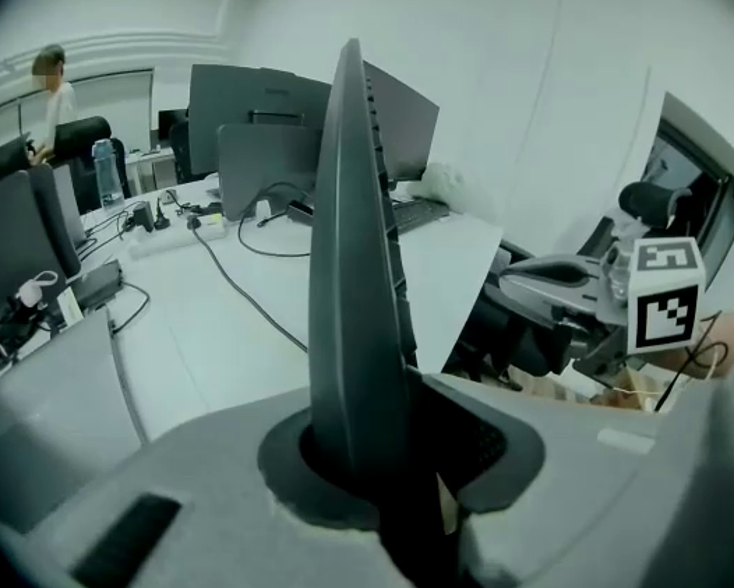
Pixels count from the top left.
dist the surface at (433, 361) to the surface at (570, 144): 118 centimeters
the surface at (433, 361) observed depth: 30 centimeters
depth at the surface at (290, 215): 56 centimeters
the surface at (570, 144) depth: 57 centimeters
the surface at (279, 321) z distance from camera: 32 centimeters
